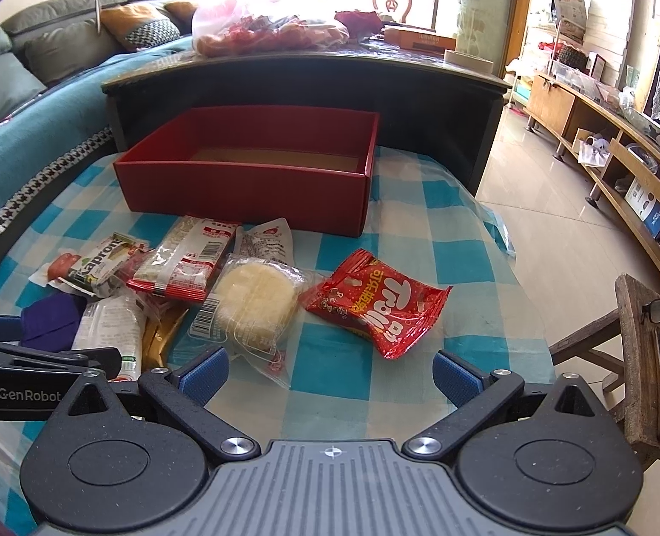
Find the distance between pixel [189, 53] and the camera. approximately 48.5 cm
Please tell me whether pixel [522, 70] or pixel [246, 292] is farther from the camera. pixel [522, 70]
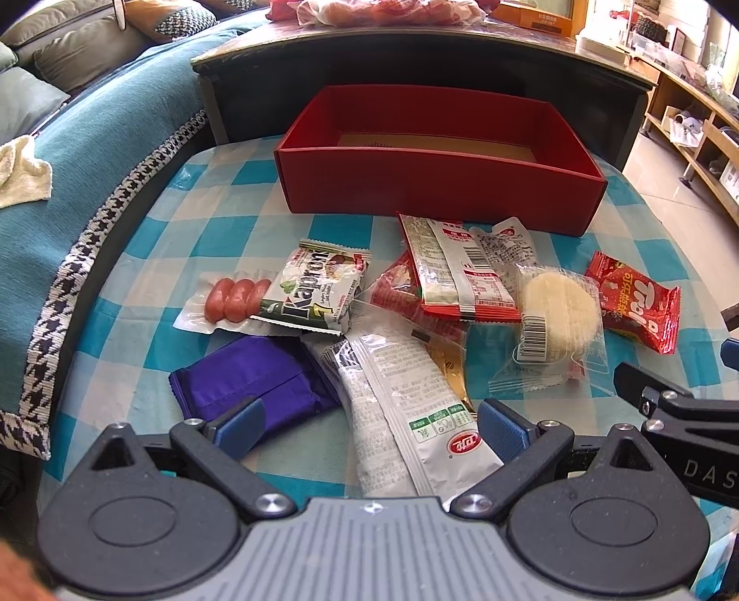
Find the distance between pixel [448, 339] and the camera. approximately 20.3 cm
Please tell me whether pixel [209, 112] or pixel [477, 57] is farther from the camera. pixel [209, 112]
